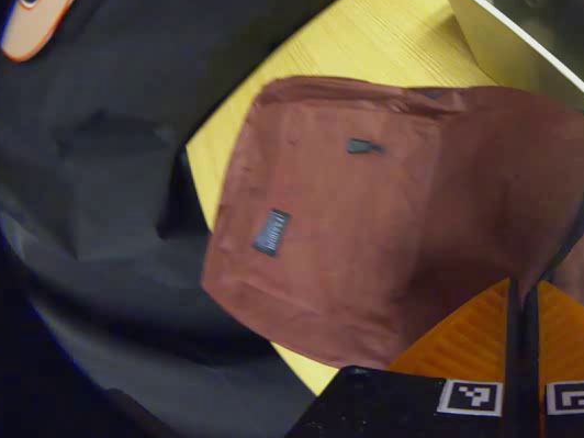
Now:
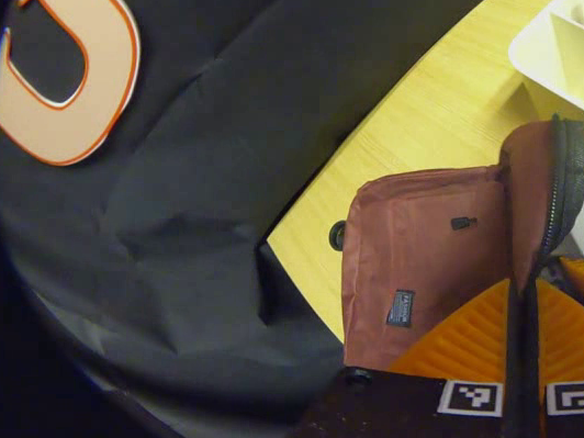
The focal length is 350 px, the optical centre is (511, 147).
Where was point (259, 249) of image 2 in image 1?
[178, 157]
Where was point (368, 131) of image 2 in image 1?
[301, 40]
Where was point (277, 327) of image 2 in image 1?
[173, 243]
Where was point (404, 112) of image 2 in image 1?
[339, 26]
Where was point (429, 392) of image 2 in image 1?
on the gripper
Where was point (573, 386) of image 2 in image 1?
on the gripper
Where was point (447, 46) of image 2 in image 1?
out of view
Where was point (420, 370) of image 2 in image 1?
on the gripper
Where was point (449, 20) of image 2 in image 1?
out of view
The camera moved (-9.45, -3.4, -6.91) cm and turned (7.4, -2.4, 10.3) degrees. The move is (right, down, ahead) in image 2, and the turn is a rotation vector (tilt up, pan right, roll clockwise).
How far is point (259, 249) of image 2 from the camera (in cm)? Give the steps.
Same point in image 1: (178, 157)
Lens distortion: too large to triangulate
Depth by eye ≈ 49.9 cm
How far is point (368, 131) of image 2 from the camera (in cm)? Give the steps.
Same point in image 1: (301, 40)
Lens distortion: too large to triangulate
Depth by eye ≈ 56.8 cm
